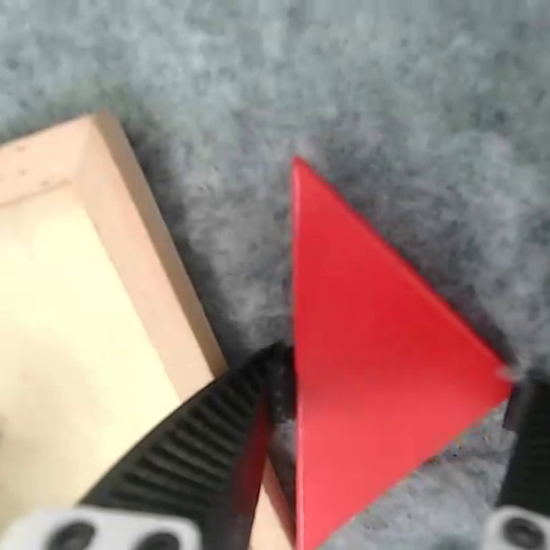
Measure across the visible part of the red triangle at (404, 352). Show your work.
Physical span ≈ 4.1 cm
Opposite edges: (295, 354), (491, 352)
Span in the image = √((491 − 295)² + (354 − 352)²) = 196 px
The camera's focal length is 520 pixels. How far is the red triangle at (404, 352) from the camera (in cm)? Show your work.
Distance from the camera = focal length × physical span / span in the image = 520 × 4.1 / 196 = 10.9 cm
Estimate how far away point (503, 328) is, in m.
0.113
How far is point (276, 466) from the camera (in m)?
0.131
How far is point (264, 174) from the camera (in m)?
0.104
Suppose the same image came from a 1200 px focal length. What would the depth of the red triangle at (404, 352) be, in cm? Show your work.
Distance from the camera = focal length × physical span / span in the image = 1200 × 4.1 / 196 = 25.1 cm
